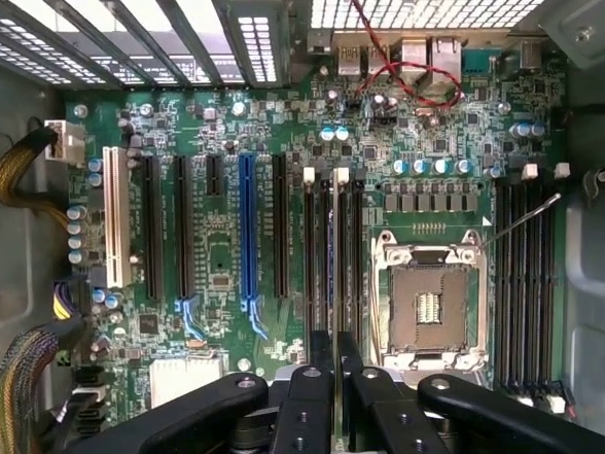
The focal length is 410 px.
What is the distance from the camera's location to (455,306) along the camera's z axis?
264 millimetres

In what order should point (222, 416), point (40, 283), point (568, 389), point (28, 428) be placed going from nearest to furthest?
point (222, 416)
point (28, 428)
point (40, 283)
point (568, 389)

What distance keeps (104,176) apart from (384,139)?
0.175 meters

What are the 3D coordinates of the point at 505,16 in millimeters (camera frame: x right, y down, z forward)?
(105, -108, 208)

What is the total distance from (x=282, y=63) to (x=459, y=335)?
7.91 inches

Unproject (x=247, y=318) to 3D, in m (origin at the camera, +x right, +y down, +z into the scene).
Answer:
(-0.036, 0.060, 0.264)

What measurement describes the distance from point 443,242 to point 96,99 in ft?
0.792

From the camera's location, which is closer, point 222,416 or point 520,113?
point 222,416

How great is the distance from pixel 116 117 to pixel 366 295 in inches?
7.75

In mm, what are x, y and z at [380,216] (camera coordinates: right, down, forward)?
(50, -7, 262)

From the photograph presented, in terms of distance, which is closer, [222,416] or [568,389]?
[222,416]

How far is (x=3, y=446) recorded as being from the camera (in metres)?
0.181

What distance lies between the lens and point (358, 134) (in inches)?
10.24

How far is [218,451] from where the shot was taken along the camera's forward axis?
96 millimetres

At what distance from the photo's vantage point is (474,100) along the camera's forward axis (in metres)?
0.261

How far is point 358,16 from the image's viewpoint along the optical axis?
0.677 feet

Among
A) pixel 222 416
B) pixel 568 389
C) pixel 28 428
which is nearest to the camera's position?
pixel 222 416

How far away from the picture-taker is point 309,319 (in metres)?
0.262

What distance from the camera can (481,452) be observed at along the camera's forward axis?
94 millimetres

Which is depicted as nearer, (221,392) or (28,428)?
(221,392)

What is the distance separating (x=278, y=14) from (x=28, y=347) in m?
0.184

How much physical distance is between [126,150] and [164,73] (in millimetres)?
54

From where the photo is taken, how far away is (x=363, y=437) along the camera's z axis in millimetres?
98
